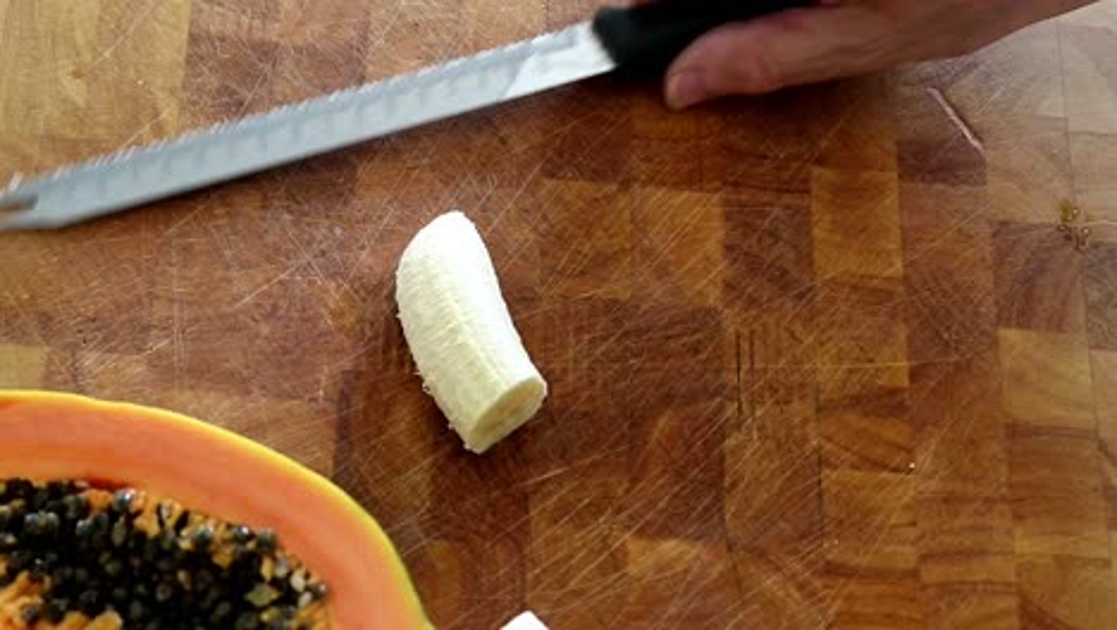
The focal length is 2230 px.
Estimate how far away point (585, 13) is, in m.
0.855
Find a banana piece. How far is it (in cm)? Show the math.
Pixel: (464, 335)
Edges: (428, 225), (500, 440)
Apparent span = √((500 − 428)² + (440 − 225)²) = 227 px
Physical span ≈ 8.0 cm
Depth = focal length × physical span ÷ apparent span = 2230 × 8.0 ÷ 227 = 78.6 cm
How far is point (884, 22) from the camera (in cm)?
84.4
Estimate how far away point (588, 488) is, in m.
0.797
